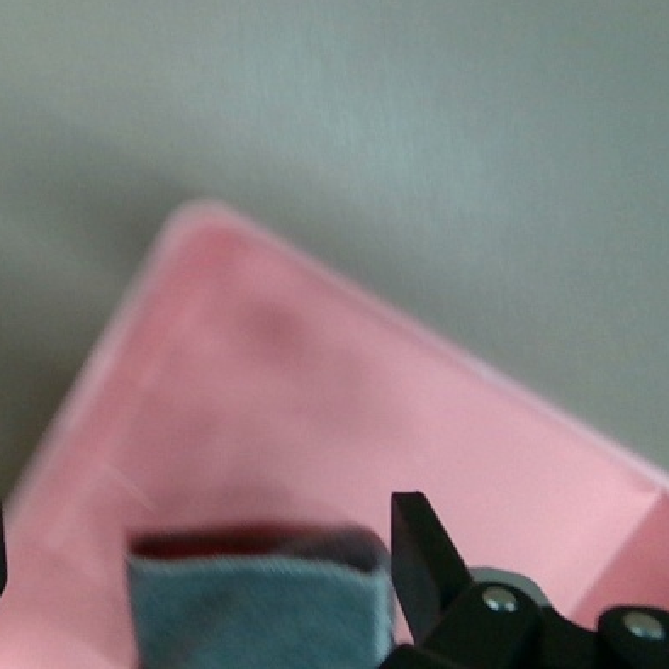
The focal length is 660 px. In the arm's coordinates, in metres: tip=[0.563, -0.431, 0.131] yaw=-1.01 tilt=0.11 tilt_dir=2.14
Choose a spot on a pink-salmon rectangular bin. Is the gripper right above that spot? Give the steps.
Pink-salmon rectangular bin: at (252, 389)
Spot straight below the gripper: (249, 364)
Gap right in the image ≈ 0.001 m
Gap up in the image ≈ -0.011 m
Image right, in the arm's axes = (cos(yaw), sin(yaw)) = (cos(-1.01), sin(-1.01)) = (0.532, -0.847)
Image up, in the arm's axes = (-sin(yaw), cos(yaw)) = (0.847, 0.532)
Move = gap right × image right + gap up × image up = 0.001 × (0.532, -0.847) + (-0.011) × (0.847, 0.532) = (-0.009, -0.007) m
Target = tip + move = (0.563, -0.431) + (-0.009, -0.007) = (0.554, -0.438) m
Length of the move = √((-0.009)² + (-0.007)²) = 0.011 m
Lined up (within 0.02 m)? 0.011 < 0.02, so yes
